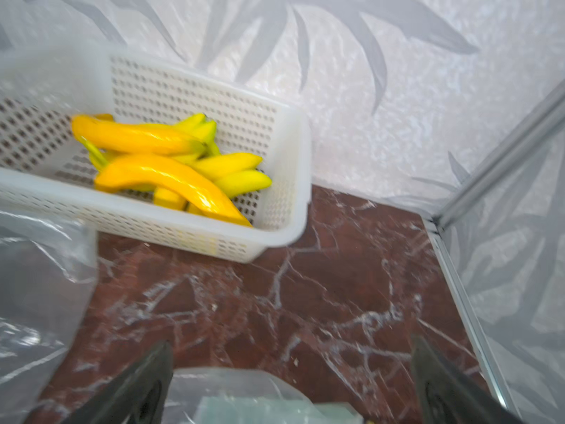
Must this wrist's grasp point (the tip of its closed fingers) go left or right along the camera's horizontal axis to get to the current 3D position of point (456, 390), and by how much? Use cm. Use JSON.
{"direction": "right", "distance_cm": 4.7}

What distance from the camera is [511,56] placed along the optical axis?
12.97 inches

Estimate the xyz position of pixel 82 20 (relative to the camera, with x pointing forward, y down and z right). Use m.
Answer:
(0.343, -0.249, -0.279)

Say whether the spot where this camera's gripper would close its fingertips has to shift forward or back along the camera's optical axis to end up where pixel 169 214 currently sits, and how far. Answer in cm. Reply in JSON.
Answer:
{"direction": "forward", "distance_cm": 10.6}

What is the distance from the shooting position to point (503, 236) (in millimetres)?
396

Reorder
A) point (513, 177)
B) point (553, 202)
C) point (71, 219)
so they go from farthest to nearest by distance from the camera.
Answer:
point (513, 177), point (553, 202), point (71, 219)

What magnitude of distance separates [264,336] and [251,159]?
0.24m

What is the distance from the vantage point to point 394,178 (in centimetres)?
47.2

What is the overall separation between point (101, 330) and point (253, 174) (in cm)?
24.2

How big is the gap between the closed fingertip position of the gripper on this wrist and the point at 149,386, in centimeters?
5.0

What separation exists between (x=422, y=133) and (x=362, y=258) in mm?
236

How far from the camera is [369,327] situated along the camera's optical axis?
293 millimetres

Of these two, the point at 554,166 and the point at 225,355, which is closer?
the point at 225,355

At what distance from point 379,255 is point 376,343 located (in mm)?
130

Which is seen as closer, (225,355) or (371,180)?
(225,355)

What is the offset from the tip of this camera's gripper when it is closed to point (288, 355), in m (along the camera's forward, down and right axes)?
(0.156, 0.091, 0.003)

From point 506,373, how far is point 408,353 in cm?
20.1

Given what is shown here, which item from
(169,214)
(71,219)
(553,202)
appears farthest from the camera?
(553,202)

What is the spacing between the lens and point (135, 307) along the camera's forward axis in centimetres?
24.5

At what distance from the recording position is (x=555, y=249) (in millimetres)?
324

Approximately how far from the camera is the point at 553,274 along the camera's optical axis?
12.60 inches

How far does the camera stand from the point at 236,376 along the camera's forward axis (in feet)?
0.75

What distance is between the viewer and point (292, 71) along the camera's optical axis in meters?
0.36

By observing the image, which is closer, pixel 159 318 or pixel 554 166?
pixel 159 318

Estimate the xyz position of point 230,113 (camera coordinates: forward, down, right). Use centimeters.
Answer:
(39.1, -14.9, -8.4)

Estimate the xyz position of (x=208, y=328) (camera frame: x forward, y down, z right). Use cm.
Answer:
(24.9, 11.3, -7.6)

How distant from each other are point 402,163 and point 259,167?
0.890 ft
